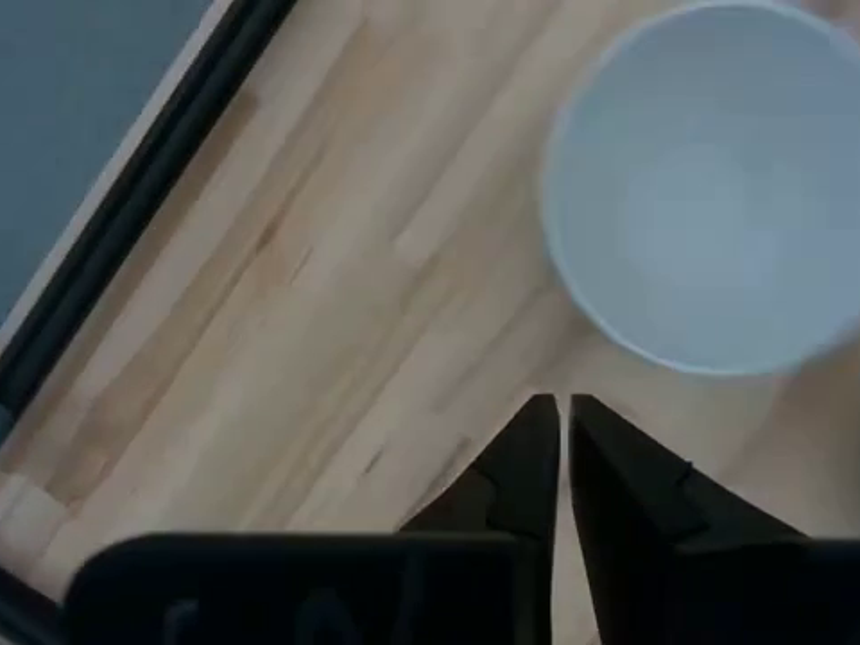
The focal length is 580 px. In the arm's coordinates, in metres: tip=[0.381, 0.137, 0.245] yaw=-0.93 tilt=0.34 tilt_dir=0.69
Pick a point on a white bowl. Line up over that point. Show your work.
White bowl: at (731, 169)
Going straight down, the gripper lands at: (543, 353)
Gap right in the image ≈ 0.082 m
Gap up in the image ≈ 0.087 m
Image right, in the arm's axes = (cos(yaw), sin(yaw)) = (cos(-0.93), sin(-0.93)) = (0.598, -0.802)
Image up, in the arm's axes = (-sin(yaw), cos(yaw)) = (0.802, 0.598)
Move = gap right * image right + gap up * image up = 0.082 * (0.598, -0.802) + 0.087 * (0.802, 0.598) = (0.119, -0.014) m
Target = tip + move = (0.381, 0.137) + (0.119, -0.014) = (0.500, 0.123) m
Distance to move = sqrt(0.119^2 + (-0.014)^2) = 0.120 m
Lined up before the move (within 0.02 m)? 0.120 >= 0.02, so no
